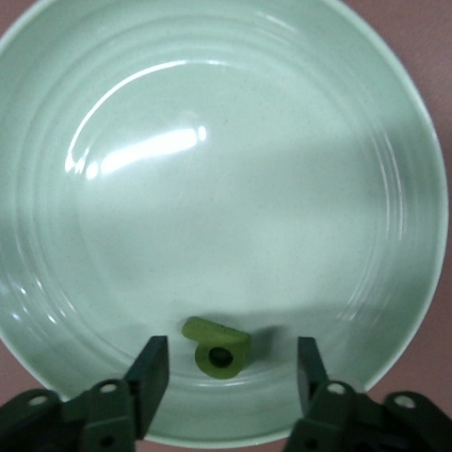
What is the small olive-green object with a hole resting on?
The small olive-green object is resting on a plate.
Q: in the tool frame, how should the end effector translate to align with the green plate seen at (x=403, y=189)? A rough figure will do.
69 millimetres to the right, then 80 millimetres up.
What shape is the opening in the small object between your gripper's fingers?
Round
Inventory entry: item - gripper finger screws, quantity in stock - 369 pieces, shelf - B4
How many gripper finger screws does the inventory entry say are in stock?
The entry says there are 369 pieces in stock.
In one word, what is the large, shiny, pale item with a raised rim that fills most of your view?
Plate
